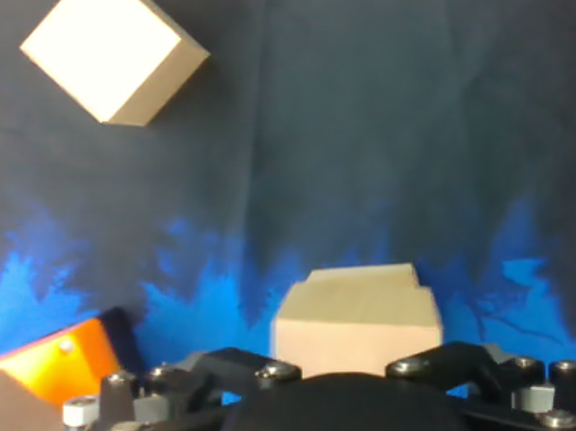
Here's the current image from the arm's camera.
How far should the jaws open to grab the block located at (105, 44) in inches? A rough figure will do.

3

